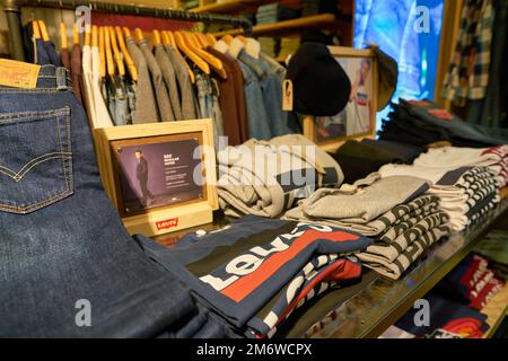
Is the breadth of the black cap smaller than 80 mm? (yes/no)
no
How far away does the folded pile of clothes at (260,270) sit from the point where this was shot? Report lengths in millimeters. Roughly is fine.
675
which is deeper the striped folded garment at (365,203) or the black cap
black cap
